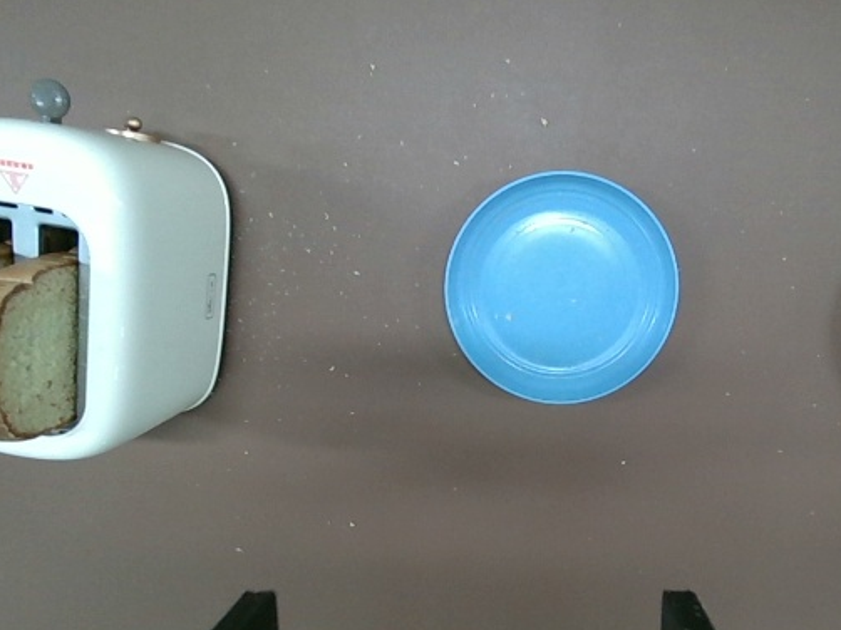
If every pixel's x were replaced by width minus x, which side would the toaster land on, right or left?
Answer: Right
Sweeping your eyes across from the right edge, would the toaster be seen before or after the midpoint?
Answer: After
